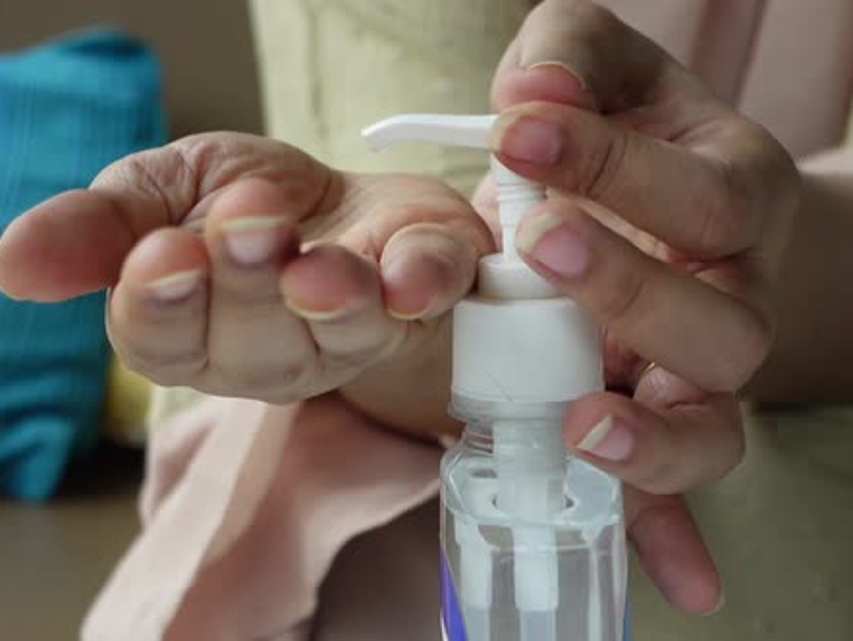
The pump nozzle @ 469,138 has a depth from the camera of 40.1 cm.
Of the surface at 230,338 and the surface at 715,219, the one sitting further away is the surface at 715,219.
As the crow flies, the surface at 242,371 to the pump nozzle @ 469,138 is 6.6 cm.
The surface at 217,354 sits 38.4 cm from the camera.
The distance from the camera to the surface at 242,371 is 39.1 cm.
Going straight from the surface at 715,219 to the surface at 230,338 covers 12.0 cm.
